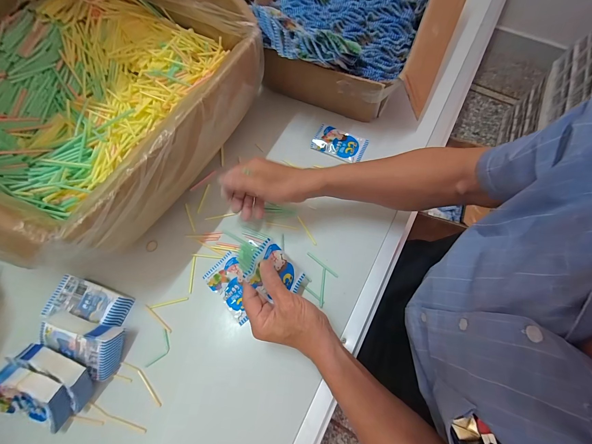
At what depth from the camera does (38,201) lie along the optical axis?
0.348m

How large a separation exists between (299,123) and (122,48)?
323 mm

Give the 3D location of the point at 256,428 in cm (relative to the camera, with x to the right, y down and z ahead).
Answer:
(-6.4, 33.6, 42.2)

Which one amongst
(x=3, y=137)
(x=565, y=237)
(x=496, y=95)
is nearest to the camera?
(x=565, y=237)

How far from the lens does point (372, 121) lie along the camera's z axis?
564 mm

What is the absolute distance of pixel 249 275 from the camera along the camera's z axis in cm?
32.0

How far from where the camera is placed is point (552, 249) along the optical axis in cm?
20.8

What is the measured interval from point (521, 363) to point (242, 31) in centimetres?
50.4

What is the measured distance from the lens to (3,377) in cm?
33.5

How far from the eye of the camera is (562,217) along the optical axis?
0.217m

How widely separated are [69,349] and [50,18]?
50.1 cm

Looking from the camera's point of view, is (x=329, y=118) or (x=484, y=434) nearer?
(x=484, y=434)

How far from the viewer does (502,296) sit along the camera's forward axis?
0.232 metres

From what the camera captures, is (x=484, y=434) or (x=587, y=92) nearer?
(x=484, y=434)

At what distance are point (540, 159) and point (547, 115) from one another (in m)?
1.161

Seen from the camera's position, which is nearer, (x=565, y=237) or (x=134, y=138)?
(x=565, y=237)

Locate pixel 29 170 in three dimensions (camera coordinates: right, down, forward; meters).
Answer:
(-0.366, -0.070, 0.358)

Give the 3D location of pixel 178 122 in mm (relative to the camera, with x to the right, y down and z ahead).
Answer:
(-146, -124, 323)

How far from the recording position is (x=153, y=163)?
31.2 cm

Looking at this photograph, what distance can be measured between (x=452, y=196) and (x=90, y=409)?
0.588 m

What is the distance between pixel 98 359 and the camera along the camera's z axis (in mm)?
362

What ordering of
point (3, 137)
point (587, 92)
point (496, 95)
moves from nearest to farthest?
point (3, 137) → point (587, 92) → point (496, 95)

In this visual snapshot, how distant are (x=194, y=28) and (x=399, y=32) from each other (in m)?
0.366
